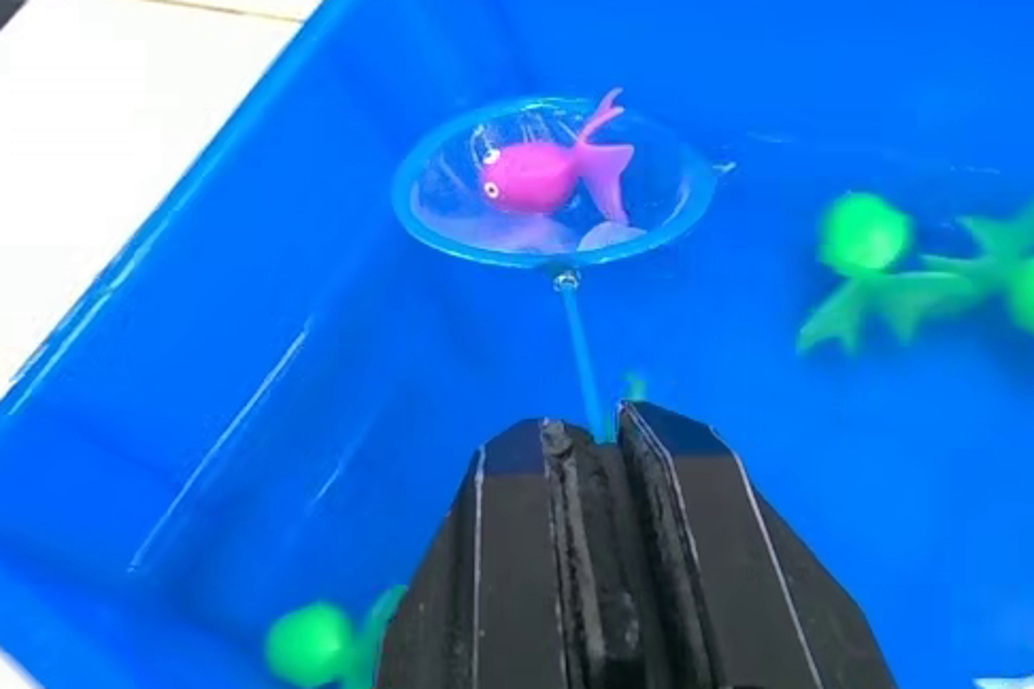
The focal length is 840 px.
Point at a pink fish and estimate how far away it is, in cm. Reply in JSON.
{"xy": [530, 175], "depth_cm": 19.0}
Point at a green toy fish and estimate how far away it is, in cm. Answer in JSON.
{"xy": [313, 647], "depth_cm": 17.4}
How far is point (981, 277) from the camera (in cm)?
17.3
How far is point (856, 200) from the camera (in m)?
0.181
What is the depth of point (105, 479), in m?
0.193
